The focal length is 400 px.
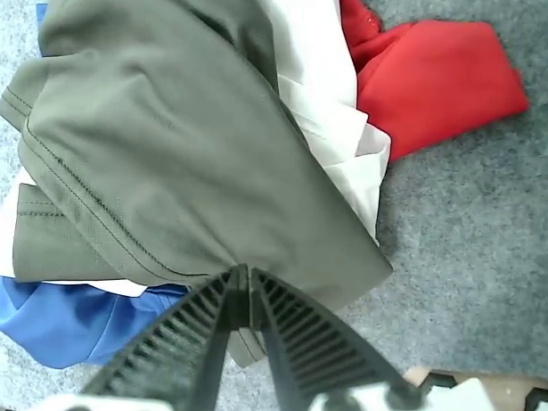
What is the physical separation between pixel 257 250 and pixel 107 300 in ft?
0.346

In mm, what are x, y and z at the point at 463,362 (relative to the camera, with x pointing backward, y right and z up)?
(-230, 108, -89)

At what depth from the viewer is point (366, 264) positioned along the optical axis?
0.684ft

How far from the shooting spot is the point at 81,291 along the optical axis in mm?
235

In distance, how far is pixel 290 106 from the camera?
198 millimetres

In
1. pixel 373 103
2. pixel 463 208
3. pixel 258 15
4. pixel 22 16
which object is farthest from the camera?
pixel 22 16

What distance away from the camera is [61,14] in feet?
0.730

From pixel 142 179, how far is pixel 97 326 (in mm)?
96

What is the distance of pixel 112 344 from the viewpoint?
246 mm

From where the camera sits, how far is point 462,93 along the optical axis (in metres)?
0.206

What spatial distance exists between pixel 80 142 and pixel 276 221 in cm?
11.7

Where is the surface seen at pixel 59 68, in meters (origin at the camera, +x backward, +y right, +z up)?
(-0.242, -0.129, 0.082)

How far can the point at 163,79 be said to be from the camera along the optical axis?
7.61 inches

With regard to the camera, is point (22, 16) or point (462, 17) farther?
point (22, 16)

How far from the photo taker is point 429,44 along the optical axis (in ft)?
0.665

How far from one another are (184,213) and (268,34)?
3.95 inches

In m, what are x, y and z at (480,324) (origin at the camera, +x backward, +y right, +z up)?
(-0.228, 0.117, -0.067)

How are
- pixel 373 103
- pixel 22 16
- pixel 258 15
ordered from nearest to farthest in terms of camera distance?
pixel 258 15
pixel 373 103
pixel 22 16

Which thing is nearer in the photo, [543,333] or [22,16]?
[543,333]

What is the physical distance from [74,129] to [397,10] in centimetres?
19.2

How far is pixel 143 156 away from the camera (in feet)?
0.689

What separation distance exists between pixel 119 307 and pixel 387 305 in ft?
0.535

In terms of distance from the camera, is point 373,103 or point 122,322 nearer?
point 373,103
